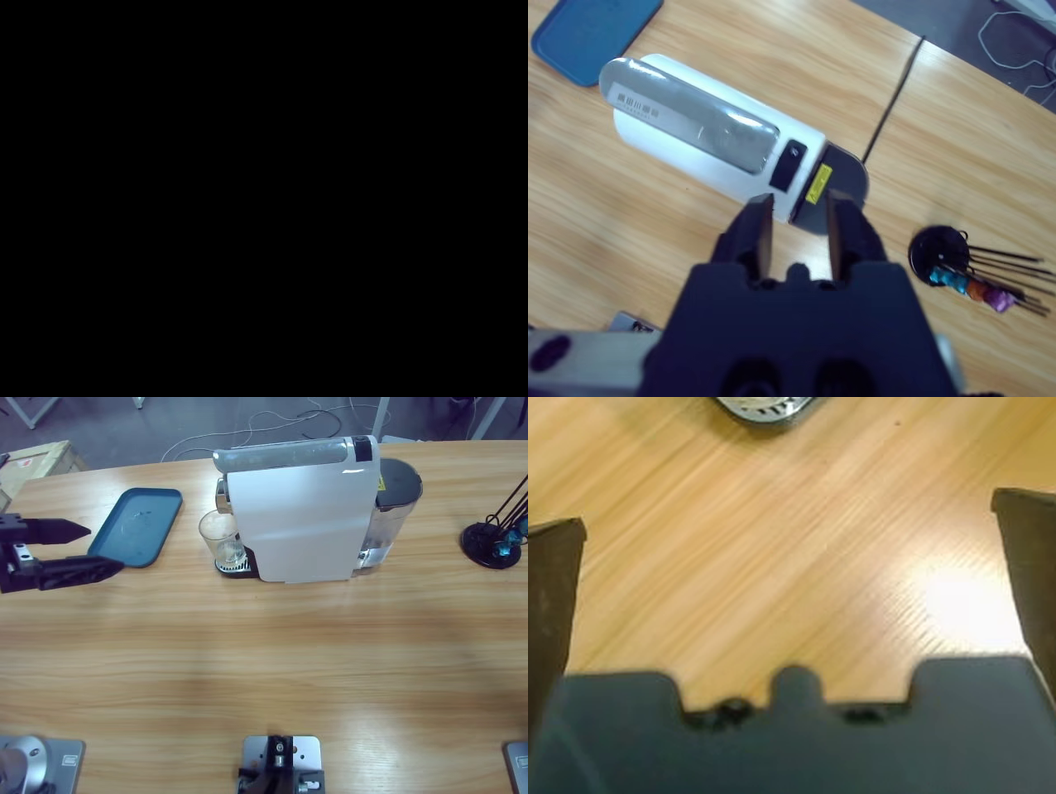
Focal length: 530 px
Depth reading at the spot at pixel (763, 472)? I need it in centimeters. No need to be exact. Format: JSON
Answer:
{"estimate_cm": 33}
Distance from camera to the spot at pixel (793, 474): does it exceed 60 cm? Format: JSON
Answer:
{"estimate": false}
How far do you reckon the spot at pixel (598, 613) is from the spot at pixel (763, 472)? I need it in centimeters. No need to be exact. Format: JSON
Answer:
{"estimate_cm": 13}
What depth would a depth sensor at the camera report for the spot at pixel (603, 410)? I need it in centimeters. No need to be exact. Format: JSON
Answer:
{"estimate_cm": 33}
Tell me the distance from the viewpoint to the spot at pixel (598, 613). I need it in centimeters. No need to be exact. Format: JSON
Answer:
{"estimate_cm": 30}
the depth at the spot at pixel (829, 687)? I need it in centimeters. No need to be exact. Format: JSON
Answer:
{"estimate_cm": 31}
